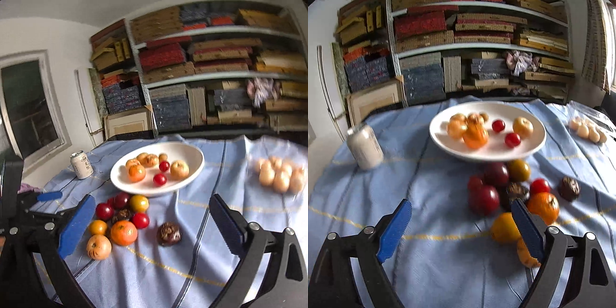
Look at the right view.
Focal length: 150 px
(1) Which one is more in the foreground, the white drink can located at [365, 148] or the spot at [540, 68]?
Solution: The white drink can located at [365, 148]
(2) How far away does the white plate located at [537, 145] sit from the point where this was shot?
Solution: 251 millimetres
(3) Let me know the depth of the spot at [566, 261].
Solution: 109 millimetres
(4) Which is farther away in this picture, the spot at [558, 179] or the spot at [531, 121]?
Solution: The spot at [531, 121]
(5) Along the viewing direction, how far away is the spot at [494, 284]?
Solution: 108 millimetres
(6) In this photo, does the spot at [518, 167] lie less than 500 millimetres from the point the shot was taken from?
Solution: Yes
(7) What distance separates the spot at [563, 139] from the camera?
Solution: 300 millimetres
